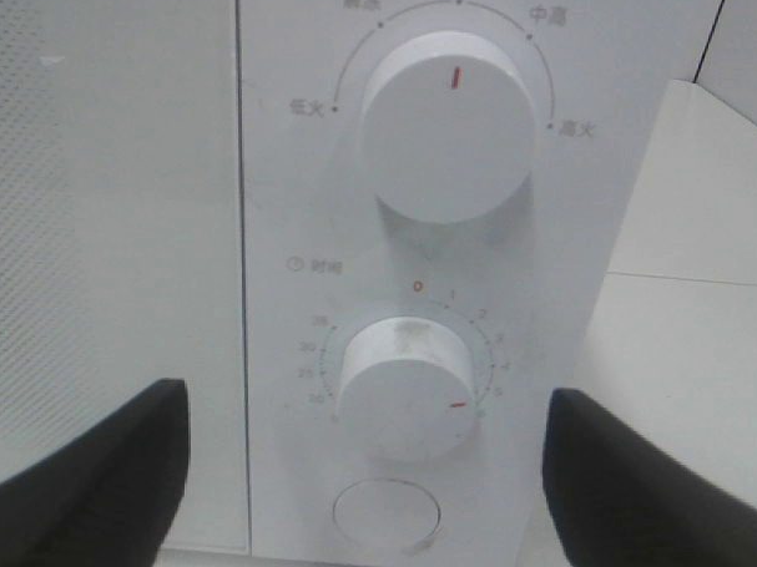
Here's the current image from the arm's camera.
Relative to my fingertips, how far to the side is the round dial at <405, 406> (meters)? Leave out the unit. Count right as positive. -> 0.009
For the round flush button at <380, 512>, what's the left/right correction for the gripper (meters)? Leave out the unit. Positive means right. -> 0.003
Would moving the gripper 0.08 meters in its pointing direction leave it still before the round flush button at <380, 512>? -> No
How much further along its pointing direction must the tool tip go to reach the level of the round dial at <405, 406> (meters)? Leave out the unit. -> 0.036
